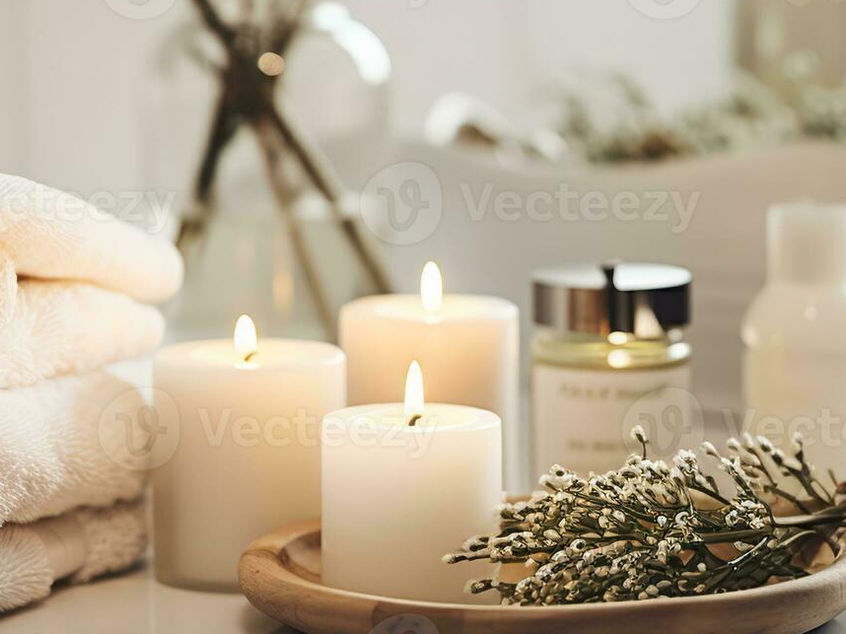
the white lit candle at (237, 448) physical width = 0.066 m.
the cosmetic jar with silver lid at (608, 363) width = 0.067 m.
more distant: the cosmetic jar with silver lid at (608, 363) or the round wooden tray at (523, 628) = The cosmetic jar with silver lid.
